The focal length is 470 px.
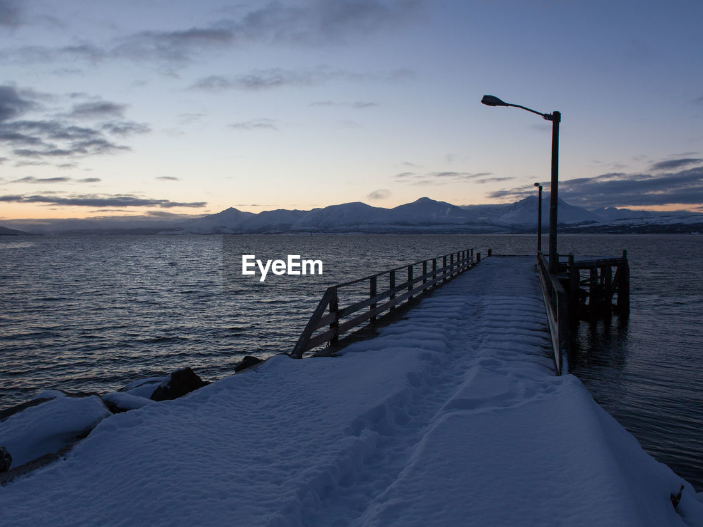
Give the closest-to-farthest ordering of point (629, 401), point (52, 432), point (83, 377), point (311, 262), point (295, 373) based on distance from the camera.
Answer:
1. point (52, 432)
2. point (295, 373)
3. point (629, 401)
4. point (83, 377)
5. point (311, 262)

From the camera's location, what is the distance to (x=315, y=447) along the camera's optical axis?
5023 mm

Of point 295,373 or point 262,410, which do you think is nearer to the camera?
point 262,410

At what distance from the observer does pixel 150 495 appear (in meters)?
3.94

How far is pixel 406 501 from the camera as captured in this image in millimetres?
4002

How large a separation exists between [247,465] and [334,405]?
1.85 meters

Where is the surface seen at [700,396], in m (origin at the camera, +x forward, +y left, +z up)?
(11.77, -8.68, -3.33)

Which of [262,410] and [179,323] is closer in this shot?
[262,410]

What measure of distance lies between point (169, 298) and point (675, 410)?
3026 cm

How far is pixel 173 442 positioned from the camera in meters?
4.97

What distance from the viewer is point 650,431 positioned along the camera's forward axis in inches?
374

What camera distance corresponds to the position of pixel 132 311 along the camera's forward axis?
91.3 ft

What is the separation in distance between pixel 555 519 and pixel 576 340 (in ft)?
63.1

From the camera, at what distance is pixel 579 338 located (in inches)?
847

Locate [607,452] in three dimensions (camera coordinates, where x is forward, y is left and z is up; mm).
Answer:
(4632, -2514, -1861)

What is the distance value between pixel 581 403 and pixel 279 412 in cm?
392

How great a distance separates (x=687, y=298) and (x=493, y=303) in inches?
924

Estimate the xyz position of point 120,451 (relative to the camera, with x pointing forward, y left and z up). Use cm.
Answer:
(469, 233, -191)

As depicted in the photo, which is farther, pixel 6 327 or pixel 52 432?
pixel 6 327

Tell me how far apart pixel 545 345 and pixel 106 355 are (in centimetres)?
1587

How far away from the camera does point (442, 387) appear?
7.34m

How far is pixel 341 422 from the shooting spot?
5.65 m

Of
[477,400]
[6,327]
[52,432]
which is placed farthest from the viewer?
[6,327]
